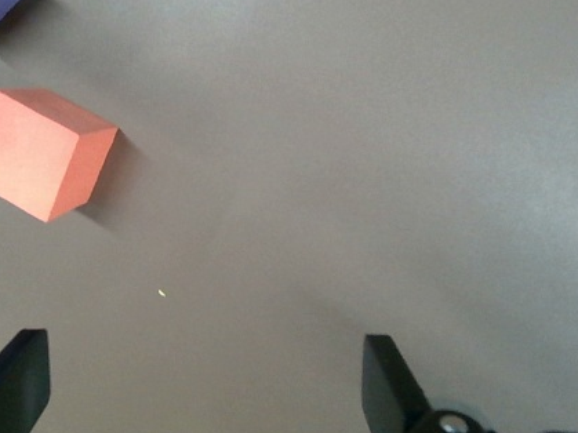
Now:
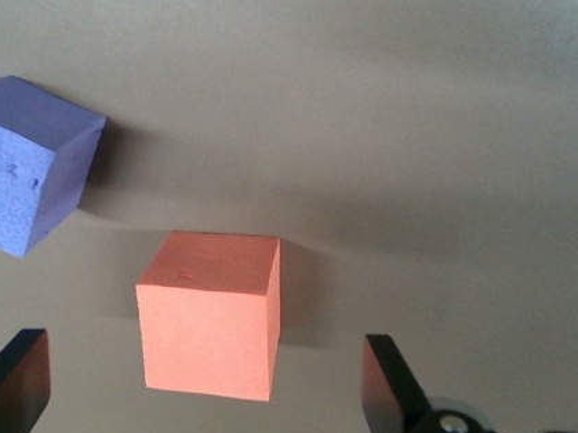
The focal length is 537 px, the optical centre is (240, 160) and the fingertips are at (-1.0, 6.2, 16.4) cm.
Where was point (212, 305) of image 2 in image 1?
[39, 127]
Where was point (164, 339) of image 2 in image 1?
out of view
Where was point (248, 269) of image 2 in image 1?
[81, 124]
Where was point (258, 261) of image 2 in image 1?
[92, 125]
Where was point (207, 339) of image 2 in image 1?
[23, 153]
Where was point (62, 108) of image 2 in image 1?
out of view
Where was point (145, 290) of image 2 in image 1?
out of view
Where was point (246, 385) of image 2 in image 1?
[34, 202]
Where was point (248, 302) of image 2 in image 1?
[65, 135]
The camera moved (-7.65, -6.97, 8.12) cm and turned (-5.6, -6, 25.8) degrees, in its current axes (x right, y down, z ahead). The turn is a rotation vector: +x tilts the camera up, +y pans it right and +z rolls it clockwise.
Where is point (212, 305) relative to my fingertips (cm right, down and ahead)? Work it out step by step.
Same point in image 1: (39, 127)
Lens distortion: small
With the camera's turn undone = (39, 127) rotated by (5.6, 6, -25.8) degrees = (93, 154)
Disparity in y = 154 - 305 = -151 px
Pixels from centre = 154 - 160 = -6 px
Depth = (focal length * move down - pixels from centre * move ahead) / disparity = (537 * (-6.97) - (-6) * 8.12) / (-151) = (-3742.89 - (-48.72)) / (-151) = -3694.17 / (-151) = 24.5 cm
Right of the camera = (x - centre x) * depth / focal length = (212 - 240) * 24.5 / 537 = -1.3 cm
Down from the camera = (y - centre y) * depth / focal length = (305 - 160) * 24.5 / 537 = 6.6 cm
From the fingertips = (right, down, depth) - fingertips = (-1.3, 6.6, 24.5) - (-1.0, 6.2, 16.4) = (-0.3, 0.4, 8.1) cm
If I closed now, would that point be between the fingertips? no
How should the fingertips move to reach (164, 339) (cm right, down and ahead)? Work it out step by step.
Same point in image 1: out of view, so can't triangulate
Depth ~ 25.3 cm
Right of the camera = (x - centre x) * depth / focal length = (164 - 240) * 25.3 / 537 = -3.6 cm
Down from the camera = (y - centre y) * depth / focal length = (339 - 160) * 25.3 / 537 = 8.4 cm
From the fingertips = (right, down, depth) - fingertips = (-3.6, 8.4, 25.3) - (-1.0, 6.2, 16.4) = (-2.6, 2.2, 8.9) cm
If I closed now, would that point be between the fingertips? no
